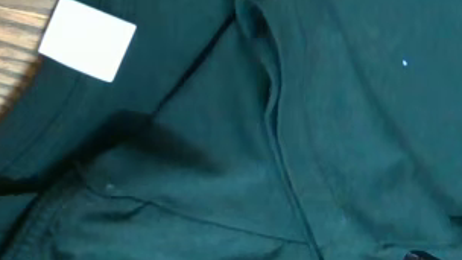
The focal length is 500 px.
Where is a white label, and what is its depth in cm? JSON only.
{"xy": [87, 38], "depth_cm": 21.6}
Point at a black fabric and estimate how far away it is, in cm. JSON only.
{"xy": [370, 105], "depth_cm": 23.8}
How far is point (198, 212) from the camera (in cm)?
24.2
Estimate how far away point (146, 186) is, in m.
0.230
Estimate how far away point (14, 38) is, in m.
0.216
